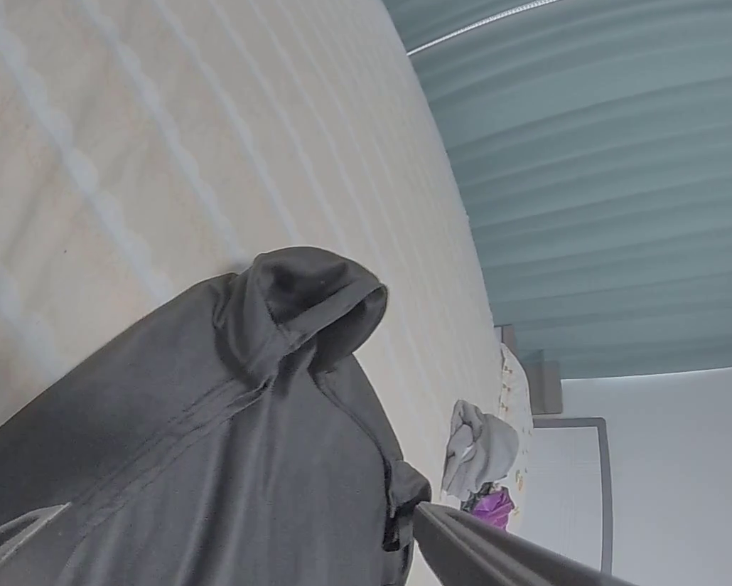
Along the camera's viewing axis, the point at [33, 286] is 124 millimeters out.
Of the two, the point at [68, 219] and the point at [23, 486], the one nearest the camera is the point at [23, 486].
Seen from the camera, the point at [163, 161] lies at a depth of 209 millimeters.
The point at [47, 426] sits 114 millimeters from the camera.
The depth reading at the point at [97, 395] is 140 millimeters.
